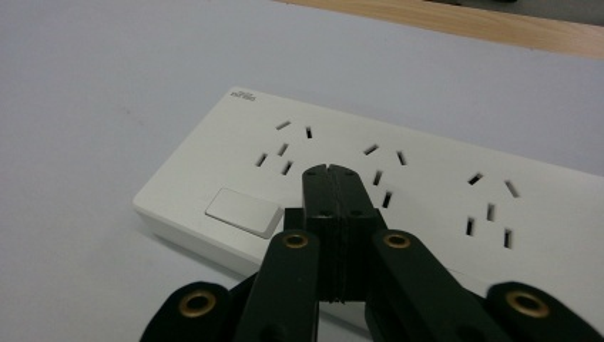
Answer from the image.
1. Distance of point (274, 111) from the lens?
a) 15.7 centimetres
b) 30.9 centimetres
a
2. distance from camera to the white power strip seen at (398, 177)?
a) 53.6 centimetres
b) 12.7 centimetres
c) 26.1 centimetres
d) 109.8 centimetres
b
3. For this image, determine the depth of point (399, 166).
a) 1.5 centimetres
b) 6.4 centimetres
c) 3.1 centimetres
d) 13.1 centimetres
d
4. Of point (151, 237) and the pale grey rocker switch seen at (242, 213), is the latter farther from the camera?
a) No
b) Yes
a
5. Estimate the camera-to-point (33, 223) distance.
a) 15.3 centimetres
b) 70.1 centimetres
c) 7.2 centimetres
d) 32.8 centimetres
a
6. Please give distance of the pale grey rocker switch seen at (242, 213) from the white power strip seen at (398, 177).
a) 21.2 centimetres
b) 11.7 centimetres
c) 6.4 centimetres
c
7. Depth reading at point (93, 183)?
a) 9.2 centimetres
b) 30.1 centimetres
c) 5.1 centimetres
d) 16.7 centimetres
d
